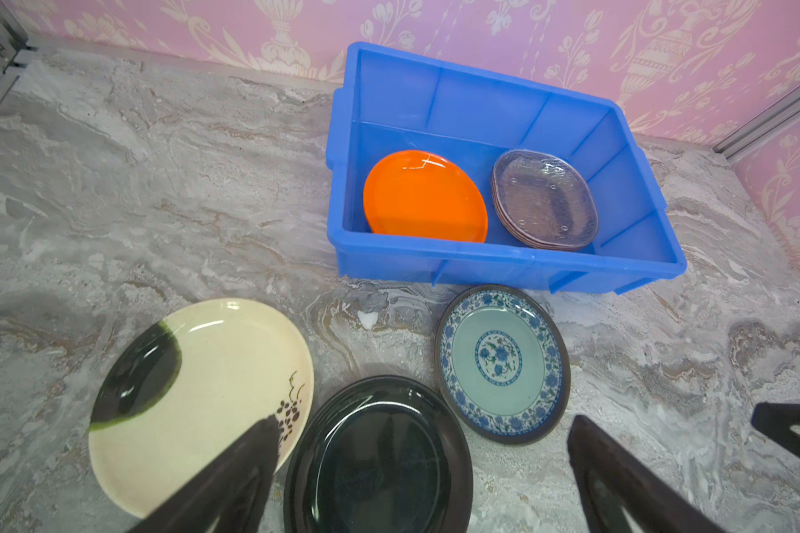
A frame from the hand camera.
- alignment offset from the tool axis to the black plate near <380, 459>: Left by 1.4 inches, then down by 6.6 inches.
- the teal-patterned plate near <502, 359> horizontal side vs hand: Right.
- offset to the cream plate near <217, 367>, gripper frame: Left by 7.0 inches, then down by 4.1 inches, then forward by 5.1 inches.
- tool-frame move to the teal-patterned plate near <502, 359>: Right by 3.4 inches, then down by 5.8 inches, then forward by 7.1 inches.
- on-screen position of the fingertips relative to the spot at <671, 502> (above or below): Above.
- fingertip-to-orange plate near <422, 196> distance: 11.6 inches.
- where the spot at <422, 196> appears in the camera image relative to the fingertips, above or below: Above.
